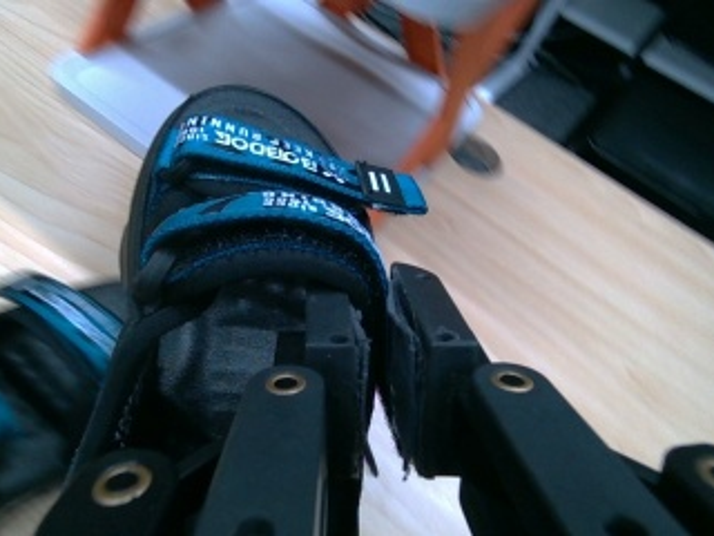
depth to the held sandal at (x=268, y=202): 3.8 in.
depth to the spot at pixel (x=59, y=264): 9.7 in.
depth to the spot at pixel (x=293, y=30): 16.6 in.
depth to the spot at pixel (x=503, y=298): 13.0 in.
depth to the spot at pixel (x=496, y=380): 2.7 in.
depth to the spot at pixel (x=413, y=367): 3.2 in.
